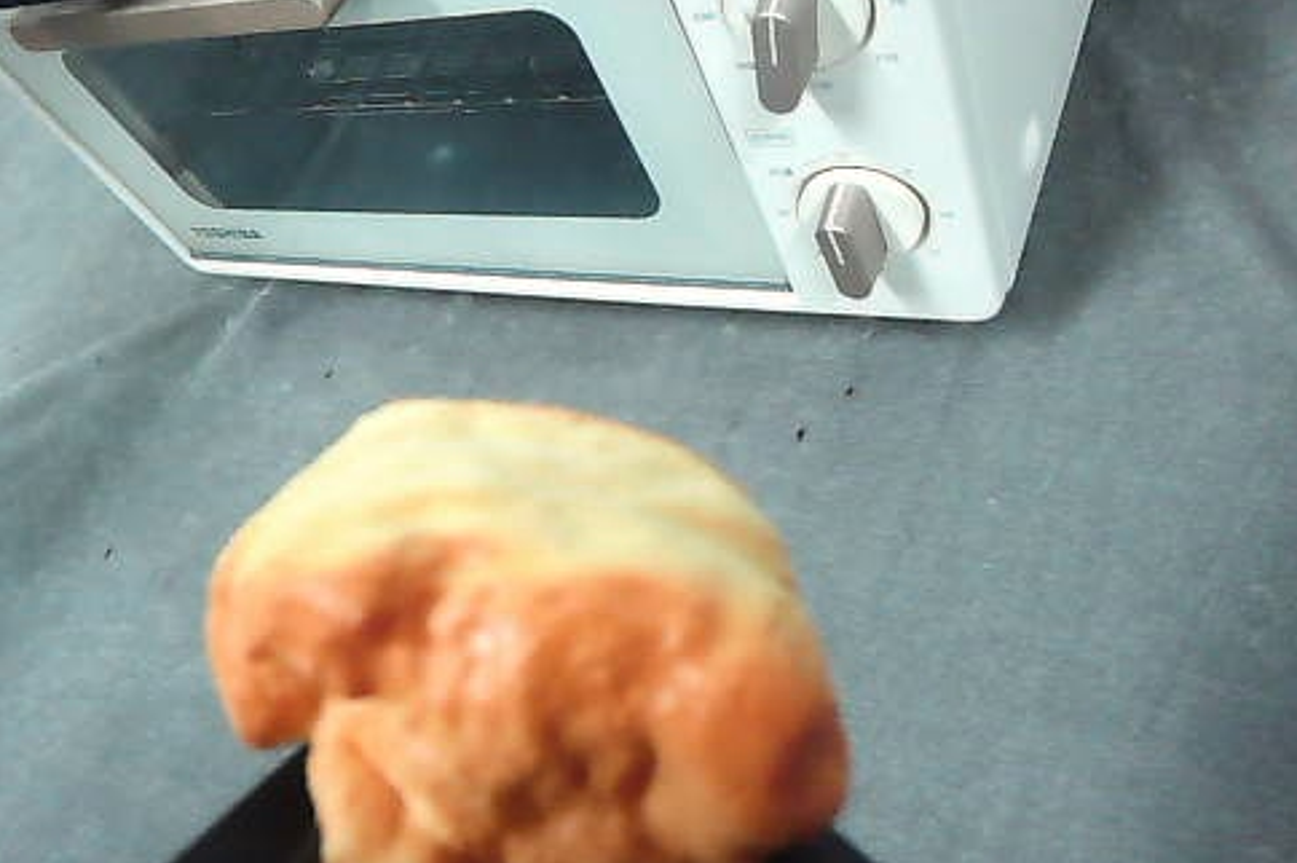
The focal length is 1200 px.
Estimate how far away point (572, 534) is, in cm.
8.5
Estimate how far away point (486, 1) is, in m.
0.33
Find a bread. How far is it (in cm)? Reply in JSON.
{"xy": [529, 700], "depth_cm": 7.7}
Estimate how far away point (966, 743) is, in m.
0.33
